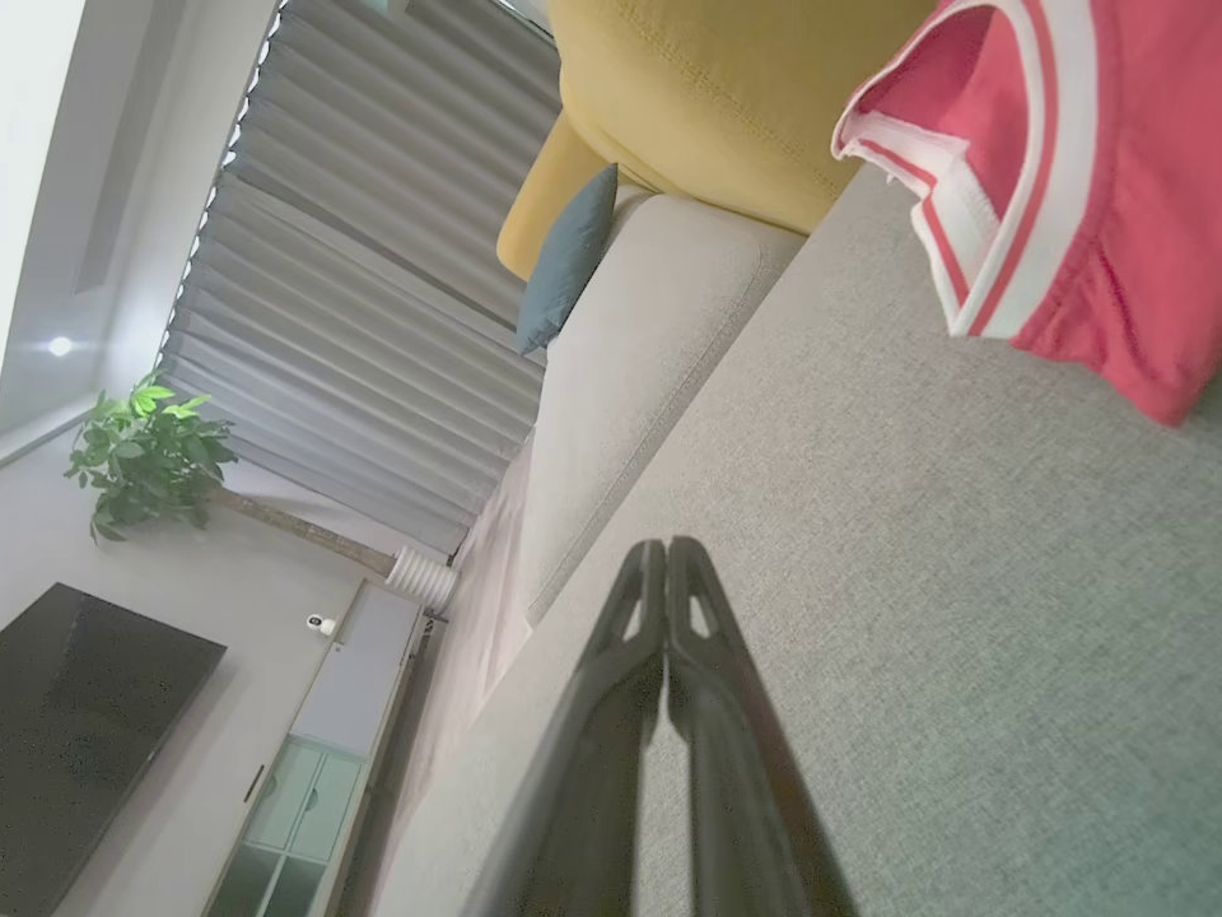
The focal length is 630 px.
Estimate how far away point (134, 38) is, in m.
2.604
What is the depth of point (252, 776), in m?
2.501
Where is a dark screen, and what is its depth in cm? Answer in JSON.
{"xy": [22, 725], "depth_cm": 210.7}
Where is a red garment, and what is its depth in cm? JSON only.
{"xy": [1180, 191], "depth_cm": 13.3}
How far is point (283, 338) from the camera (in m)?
3.655
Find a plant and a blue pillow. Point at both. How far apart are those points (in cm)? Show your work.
Plant: at (150, 459), depth ≈ 305.2 cm
Blue pillow: at (569, 255), depth ≈ 169.3 cm
Offset across the image ≈ 233.0 cm
Depth offset = 305.2 - 169.3 = 135.9 cm
Total distance = √(offset across the image² + depth offset²) = √(233.0² + 135.9²) = 269.7 cm
